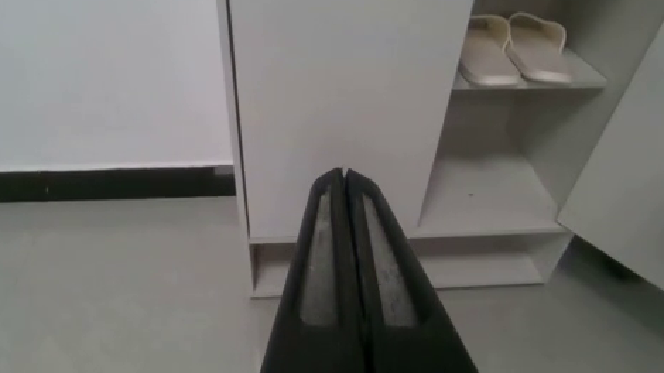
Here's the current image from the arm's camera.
Prompt: is the camera less than 14 inches away from the spot at (421, 127)
(A) Yes
(B) No
Response: (B) No

Prompt: Where along the depth axis is the spot at (334, 92), counting from the camera?
(A) 18.7 inches
(B) 9.5 inches
Response: (A) 18.7 inches

Prompt: How far does the camera sit from the spot at (303, 16)?
(A) 16.5 inches
(B) 7.6 inches
Response: (A) 16.5 inches

Prompt: Need depth of the spot at (9, 363) from the camera.
(A) 11.3 inches
(B) 23.3 inches
(C) 47.9 inches
Response: (B) 23.3 inches

Prompt: Depth of the spot at (661, 92) from the viewer?
(A) 5.1 inches
(B) 20.0 inches
(C) 2.6 inches
(D) 10.1 inches
Response: (B) 20.0 inches

